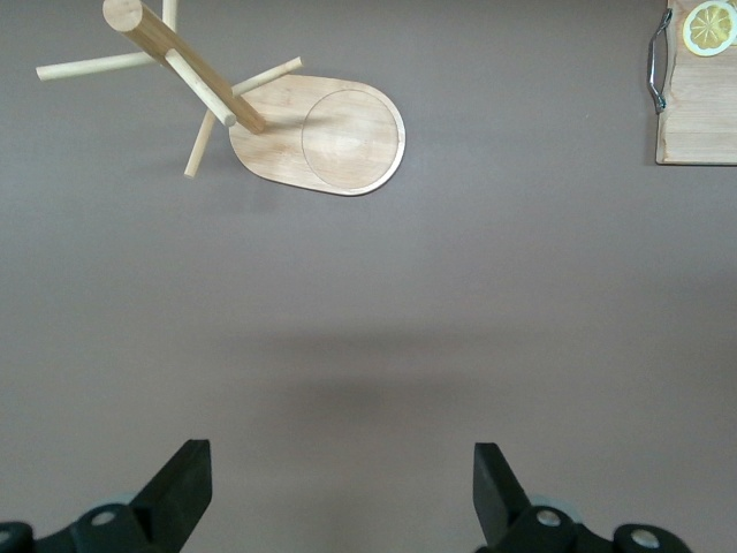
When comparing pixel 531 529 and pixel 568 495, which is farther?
pixel 568 495

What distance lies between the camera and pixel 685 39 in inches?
20.27

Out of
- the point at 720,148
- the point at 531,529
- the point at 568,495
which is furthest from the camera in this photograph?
the point at 568,495

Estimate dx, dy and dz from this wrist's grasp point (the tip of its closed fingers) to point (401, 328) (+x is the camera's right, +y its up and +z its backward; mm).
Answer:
(48, 1, -411)

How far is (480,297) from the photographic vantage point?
22.40 inches

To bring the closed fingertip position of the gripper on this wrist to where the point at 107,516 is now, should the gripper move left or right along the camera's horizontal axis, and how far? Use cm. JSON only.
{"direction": "left", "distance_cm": 5.1}

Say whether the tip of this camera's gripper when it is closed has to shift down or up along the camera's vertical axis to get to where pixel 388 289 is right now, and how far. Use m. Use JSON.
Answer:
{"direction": "up", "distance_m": 0.052}

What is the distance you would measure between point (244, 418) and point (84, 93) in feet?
1.506

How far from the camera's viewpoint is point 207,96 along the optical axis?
299 millimetres

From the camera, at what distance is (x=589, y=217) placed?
0.555 metres

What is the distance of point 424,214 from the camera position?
1.834ft

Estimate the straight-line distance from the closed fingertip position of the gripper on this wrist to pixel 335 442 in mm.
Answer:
458

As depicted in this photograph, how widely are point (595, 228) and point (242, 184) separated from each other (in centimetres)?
44.7

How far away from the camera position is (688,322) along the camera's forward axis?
1.858ft

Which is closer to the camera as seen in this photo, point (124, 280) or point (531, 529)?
point (531, 529)

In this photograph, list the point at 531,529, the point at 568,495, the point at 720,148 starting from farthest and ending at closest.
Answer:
1. the point at 568,495
2. the point at 720,148
3. the point at 531,529

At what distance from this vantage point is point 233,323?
57.9 cm

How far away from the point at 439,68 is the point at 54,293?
1.867 ft

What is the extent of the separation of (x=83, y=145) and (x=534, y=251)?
58.5 cm

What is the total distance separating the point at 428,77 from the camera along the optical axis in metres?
0.541

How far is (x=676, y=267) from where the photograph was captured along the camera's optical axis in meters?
0.559

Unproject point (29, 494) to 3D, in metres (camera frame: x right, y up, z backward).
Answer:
(-0.472, -0.294, -0.611)

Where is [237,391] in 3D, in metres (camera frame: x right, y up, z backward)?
(-0.178, -0.145, -0.589)

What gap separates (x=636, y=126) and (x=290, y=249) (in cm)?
45.2

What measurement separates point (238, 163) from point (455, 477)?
19.60 inches

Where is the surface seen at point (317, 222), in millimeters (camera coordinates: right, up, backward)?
(-69, 74, -563)
